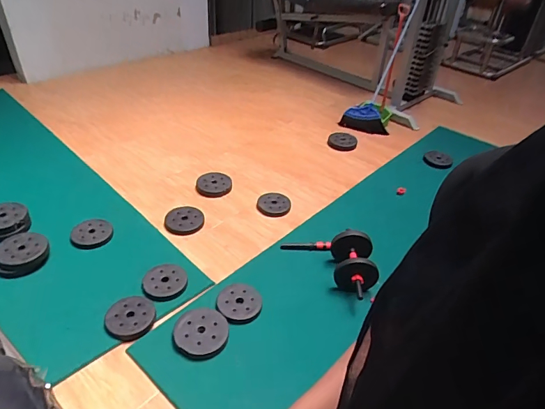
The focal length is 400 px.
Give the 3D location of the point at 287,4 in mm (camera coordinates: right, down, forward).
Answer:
(91, -1216, 2447)

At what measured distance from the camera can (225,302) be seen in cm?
150.2

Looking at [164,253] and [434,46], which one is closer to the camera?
[164,253]

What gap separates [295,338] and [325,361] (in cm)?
12.7

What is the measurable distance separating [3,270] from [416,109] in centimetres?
233.7

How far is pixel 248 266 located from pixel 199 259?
0.212 m

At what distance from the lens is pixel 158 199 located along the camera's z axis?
6.532 ft

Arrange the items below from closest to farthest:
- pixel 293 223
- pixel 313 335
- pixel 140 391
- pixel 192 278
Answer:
pixel 140 391 → pixel 313 335 → pixel 192 278 → pixel 293 223

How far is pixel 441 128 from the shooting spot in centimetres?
249.1

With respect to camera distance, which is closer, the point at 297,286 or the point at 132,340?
the point at 132,340

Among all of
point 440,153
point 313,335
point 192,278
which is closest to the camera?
point 313,335

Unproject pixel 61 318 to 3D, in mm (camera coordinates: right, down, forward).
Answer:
(-816, 441, 1556)

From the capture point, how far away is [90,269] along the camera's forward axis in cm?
164.6

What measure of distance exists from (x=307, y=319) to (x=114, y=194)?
1169mm

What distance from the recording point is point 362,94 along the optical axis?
269.9 centimetres

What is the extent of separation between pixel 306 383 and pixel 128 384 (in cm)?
58.0

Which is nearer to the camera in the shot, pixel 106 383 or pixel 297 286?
pixel 106 383

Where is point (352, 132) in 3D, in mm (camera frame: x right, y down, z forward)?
(474, -429, 2389)

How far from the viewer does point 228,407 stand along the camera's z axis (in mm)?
1270

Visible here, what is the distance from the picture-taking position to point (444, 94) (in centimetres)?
265.6

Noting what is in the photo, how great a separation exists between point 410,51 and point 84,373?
2192mm

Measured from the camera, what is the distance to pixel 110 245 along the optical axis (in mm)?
1719

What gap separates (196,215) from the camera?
1.886 metres
